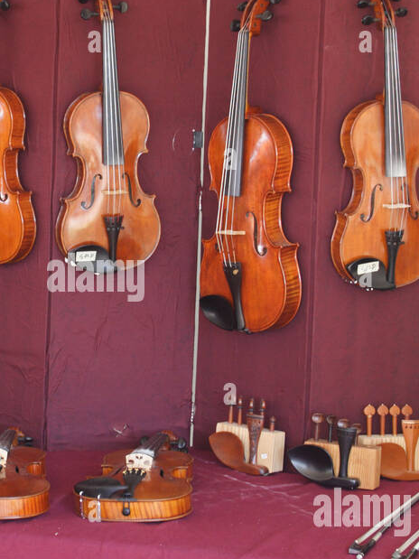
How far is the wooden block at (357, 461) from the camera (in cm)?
332.4
